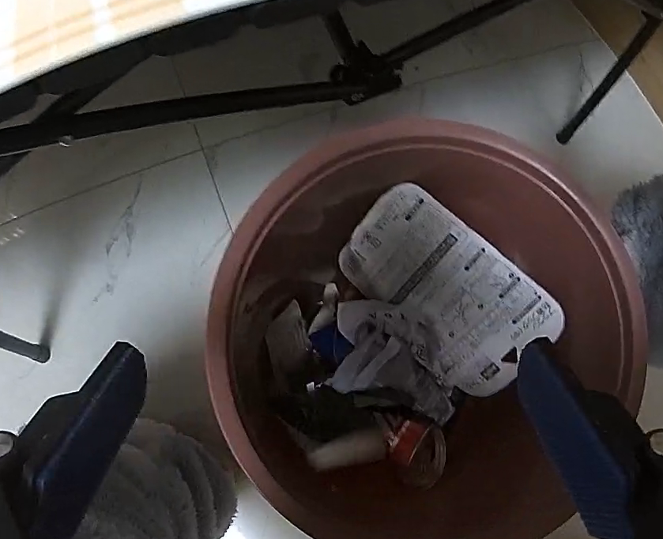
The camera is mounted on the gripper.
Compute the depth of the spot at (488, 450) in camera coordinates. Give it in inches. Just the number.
13.8
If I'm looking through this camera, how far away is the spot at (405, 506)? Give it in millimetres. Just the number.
306
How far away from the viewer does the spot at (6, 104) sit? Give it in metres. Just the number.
0.103
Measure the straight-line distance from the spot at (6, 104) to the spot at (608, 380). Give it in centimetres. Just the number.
33.3
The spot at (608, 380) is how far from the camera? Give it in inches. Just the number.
10.6
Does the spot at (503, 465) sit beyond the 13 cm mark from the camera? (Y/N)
Y
